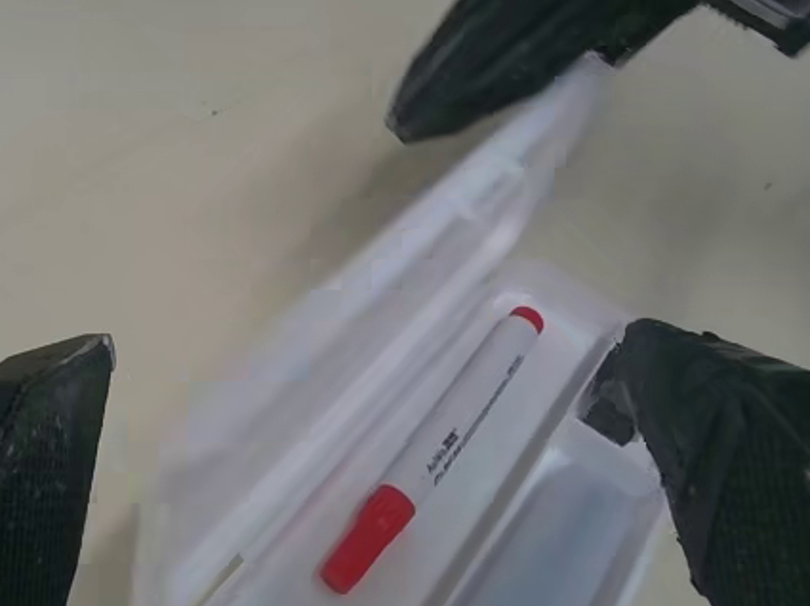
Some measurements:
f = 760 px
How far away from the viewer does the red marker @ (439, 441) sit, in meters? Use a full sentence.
From the viewpoint of this photo, the red marker @ (439, 441) is 0.252 meters away.
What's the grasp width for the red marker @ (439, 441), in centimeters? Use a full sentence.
The width across the red marker @ (439, 441) works out to 1.6 centimeters.
